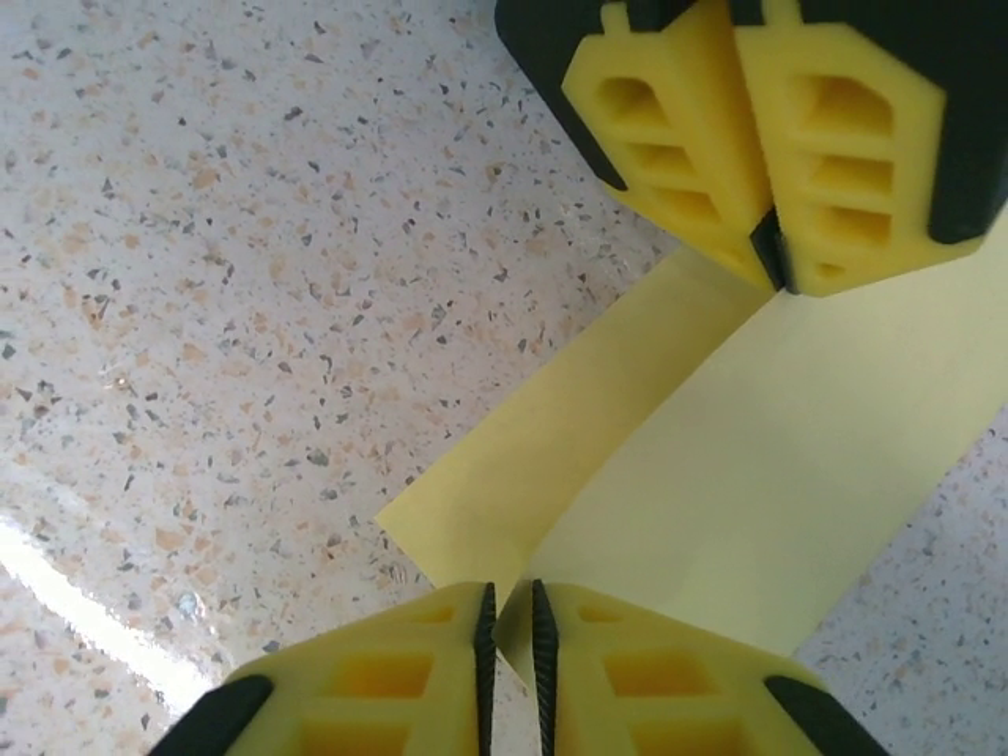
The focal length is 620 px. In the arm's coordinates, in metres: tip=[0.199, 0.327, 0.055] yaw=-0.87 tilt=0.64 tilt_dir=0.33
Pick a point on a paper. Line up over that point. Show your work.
Paper: at (736, 515)
Going straight down, the gripper lands at: (459, 566)
Error right in the picture ≈ 0.064 m
Error up in the picture ≈ 0.010 m
Picture right, in the arm's axes = (cos(yaw), sin(yaw)) = (cos(-0.87), sin(-0.87)) = (0.645, -0.764)
Picture up, in the arm's axes = (-sin(yaw), cos(yaw)) = (0.764, 0.645)
Move = error right × picture right + error up × picture up = 0.064 × (0.645, -0.764) + 0.010 × (0.764, 0.645) = (0.049, -0.042) m
Goal = tip + move = (0.199, 0.327) + (0.049, -0.042) = (0.248, 0.285) m
Distance to move = √(0.049² + (-0.042)²) = 0.065 m
Lined up before the move (within 0.02 m)? 0.065 ≥ 0.02, so no
